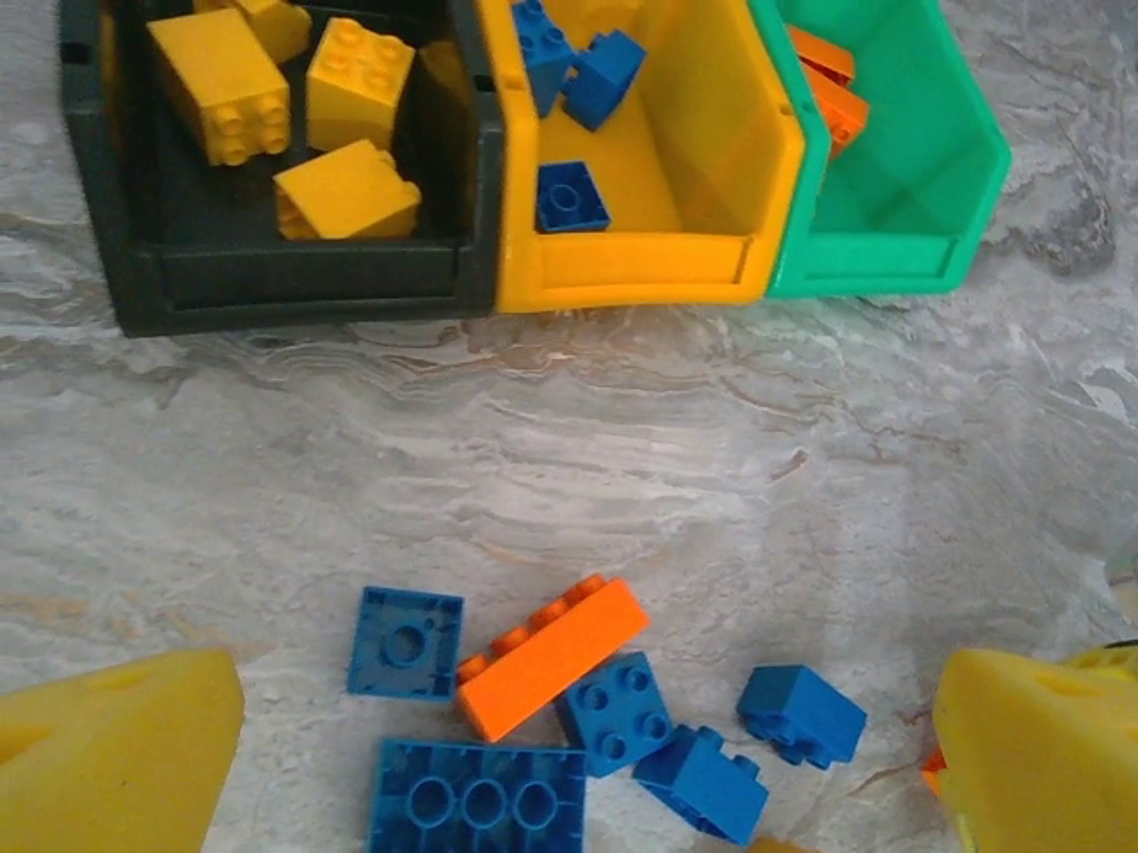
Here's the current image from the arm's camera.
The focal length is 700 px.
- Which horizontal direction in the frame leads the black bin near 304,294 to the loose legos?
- right
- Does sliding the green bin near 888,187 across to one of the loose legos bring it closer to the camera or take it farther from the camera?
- closer
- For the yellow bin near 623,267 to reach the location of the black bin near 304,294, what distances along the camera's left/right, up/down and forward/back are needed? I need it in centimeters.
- left: 10.7 cm, down: 1.8 cm, back: 4.0 cm
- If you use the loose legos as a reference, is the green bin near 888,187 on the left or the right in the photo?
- right
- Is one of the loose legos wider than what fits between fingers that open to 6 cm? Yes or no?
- no
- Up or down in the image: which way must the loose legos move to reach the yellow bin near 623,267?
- up
